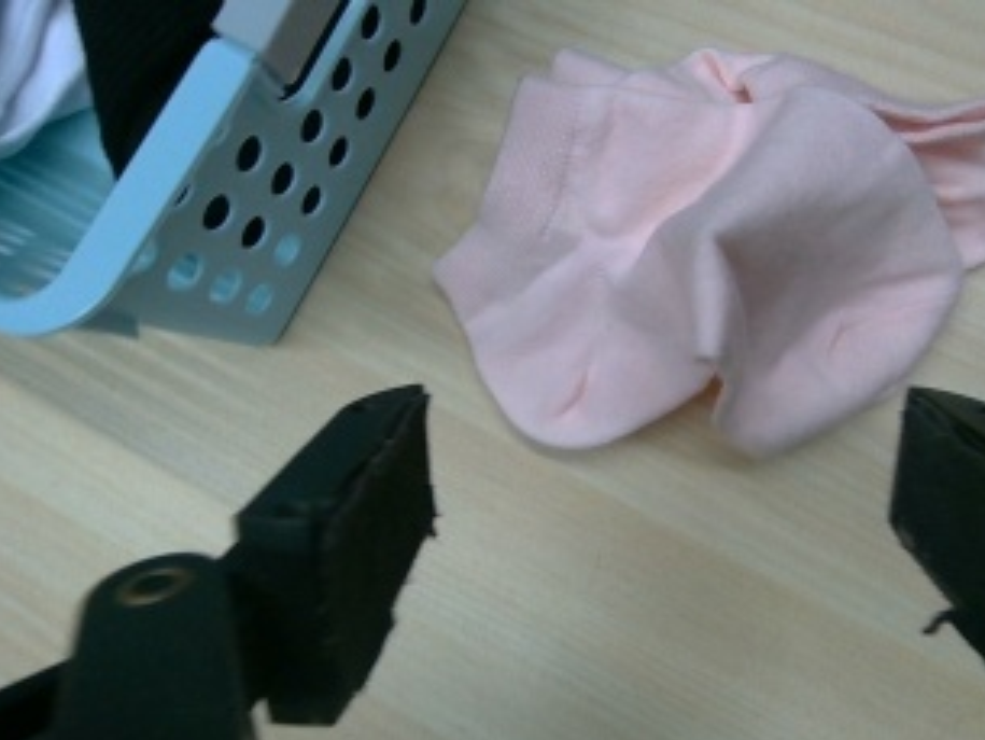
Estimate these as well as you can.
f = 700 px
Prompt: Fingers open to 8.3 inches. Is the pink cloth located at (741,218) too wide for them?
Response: Nope.

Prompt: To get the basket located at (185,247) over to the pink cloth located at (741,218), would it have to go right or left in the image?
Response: Right.

